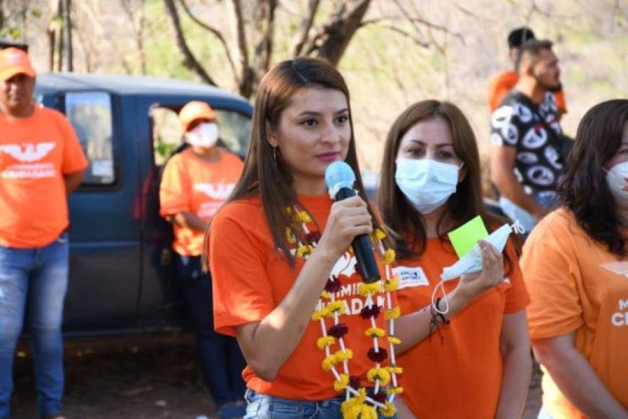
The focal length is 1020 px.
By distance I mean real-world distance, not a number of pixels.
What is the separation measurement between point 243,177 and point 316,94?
12.4 inches

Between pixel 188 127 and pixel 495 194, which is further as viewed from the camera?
pixel 495 194

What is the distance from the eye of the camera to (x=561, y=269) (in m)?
3.46

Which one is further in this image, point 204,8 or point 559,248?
point 204,8

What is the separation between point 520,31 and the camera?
28.1 ft

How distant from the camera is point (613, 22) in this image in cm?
827

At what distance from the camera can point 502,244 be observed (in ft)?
10.5

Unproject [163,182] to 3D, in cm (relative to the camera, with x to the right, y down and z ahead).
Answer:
(-95, -17, 648)

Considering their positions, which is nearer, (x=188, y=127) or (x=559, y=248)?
(x=559, y=248)

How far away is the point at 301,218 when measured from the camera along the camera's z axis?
9.37ft

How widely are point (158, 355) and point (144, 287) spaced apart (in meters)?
1.41

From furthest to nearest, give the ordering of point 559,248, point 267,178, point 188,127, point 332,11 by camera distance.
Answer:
point 332,11
point 188,127
point 559,248
point 267,178

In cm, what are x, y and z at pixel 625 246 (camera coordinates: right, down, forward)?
(107, 13, 352)

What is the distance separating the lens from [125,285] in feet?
21.6

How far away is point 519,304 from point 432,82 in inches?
347

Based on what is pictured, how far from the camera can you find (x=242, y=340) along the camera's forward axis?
8.86 feet

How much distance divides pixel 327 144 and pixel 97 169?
3.99 meters

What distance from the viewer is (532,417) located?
6.65m

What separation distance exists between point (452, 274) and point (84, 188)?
12.4 feet

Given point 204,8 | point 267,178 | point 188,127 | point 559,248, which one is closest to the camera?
point 267,178

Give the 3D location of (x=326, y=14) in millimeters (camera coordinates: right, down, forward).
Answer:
(136, -2098, 11031)

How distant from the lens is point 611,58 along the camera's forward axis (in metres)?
17.0

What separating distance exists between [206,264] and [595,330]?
1.37 meters
